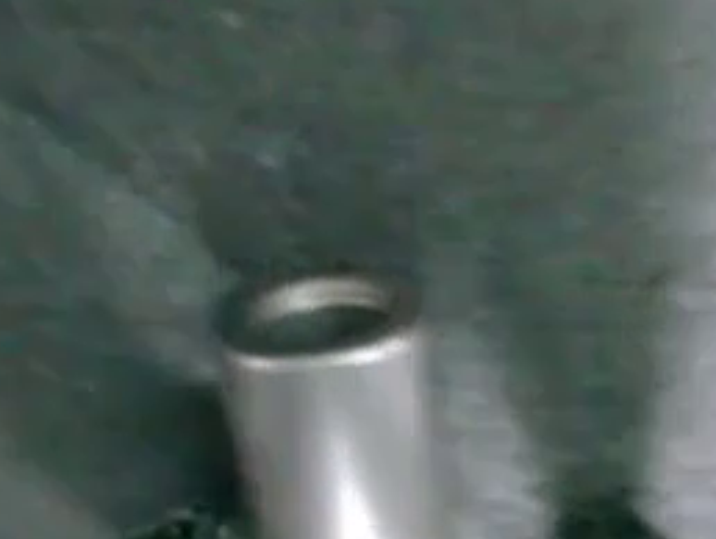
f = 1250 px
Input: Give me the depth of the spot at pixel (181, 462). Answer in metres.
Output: 0.110
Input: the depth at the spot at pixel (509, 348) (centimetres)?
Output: 10.4
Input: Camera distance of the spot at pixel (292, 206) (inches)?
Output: 4.0
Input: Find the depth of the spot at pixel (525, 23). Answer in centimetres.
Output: 9.4
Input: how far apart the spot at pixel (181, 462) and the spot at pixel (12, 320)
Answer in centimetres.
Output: 1.9
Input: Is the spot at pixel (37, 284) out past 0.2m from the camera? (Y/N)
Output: N
